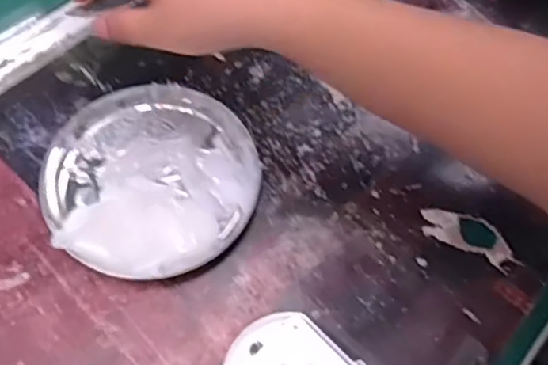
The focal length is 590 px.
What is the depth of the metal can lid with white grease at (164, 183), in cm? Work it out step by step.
Edges: (38, 181), (262, 181)
Real span ≈ 13.8 cm
Span in the image = 262 - 38 = 224 px
Depth = focal length * real span / span in the image = 590 * 13.8 / 224 = 36.3 cm
